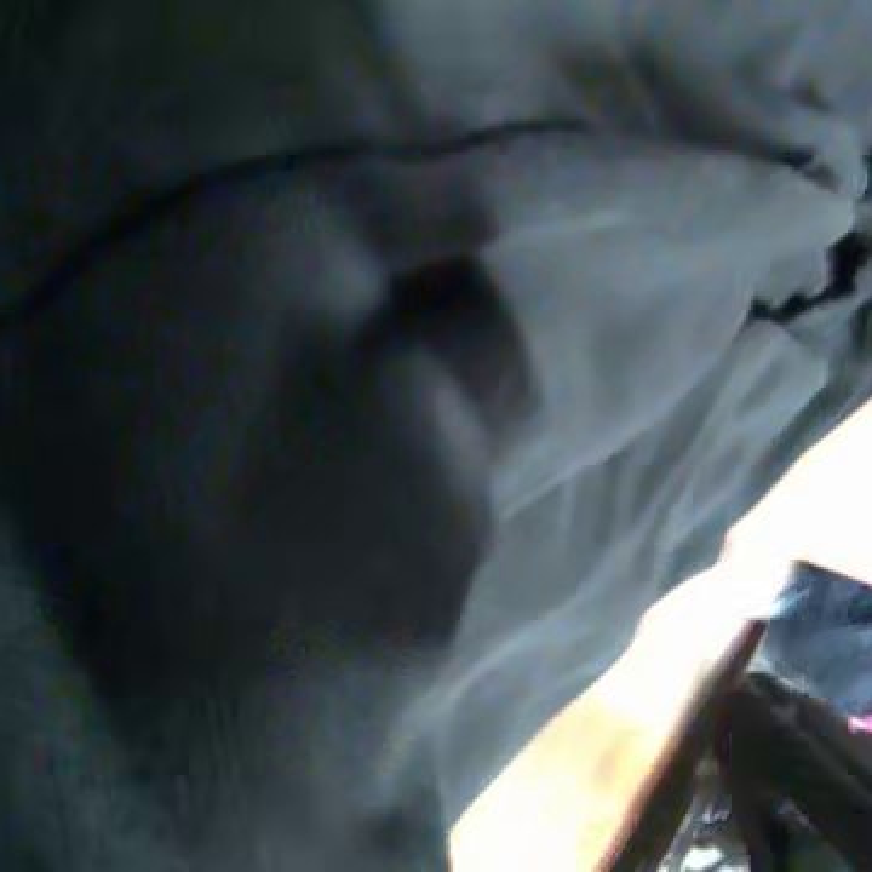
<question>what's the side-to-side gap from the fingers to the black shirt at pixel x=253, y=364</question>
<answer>14 millimeters left</answer>
